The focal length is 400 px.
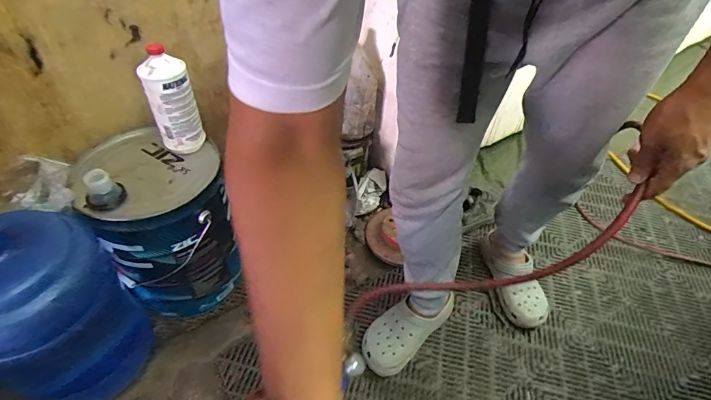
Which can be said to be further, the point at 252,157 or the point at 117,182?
the point at 117,182

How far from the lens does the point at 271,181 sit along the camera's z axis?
27.6cm

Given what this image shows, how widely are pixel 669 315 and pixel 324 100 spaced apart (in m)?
1.241

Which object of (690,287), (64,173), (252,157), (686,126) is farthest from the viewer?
(690,287)

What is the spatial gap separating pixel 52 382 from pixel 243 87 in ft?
2.723

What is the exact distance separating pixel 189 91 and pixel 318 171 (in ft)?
1.992

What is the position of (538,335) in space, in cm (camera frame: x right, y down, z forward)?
(45.9, 34.1, 100.1)

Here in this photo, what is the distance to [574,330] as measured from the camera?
1.020m

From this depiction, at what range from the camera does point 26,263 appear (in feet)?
2.036

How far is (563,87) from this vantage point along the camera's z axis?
0.622 meters

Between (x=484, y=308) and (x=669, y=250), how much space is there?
68.1 cm

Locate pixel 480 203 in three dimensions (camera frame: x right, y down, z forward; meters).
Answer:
(0.384, 0.012, 1.226)

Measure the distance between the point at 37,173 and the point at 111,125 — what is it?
6.59 inches

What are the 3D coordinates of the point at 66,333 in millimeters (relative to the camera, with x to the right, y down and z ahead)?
(-499, 231, 688)

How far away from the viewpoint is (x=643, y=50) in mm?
530

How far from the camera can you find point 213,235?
85.1 centimetres

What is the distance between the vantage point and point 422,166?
2.071ft

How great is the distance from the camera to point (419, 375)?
36.27 inches

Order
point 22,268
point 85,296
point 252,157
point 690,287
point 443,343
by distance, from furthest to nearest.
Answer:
point 690,287 → point 443,343 → point 85,296 → point 22,268 → point 252,157

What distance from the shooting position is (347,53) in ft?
0.837

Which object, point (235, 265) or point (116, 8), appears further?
point (235, 265)

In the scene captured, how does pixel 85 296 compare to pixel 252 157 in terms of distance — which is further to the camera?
pixel 85 296

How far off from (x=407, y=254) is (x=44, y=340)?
67.1 cm
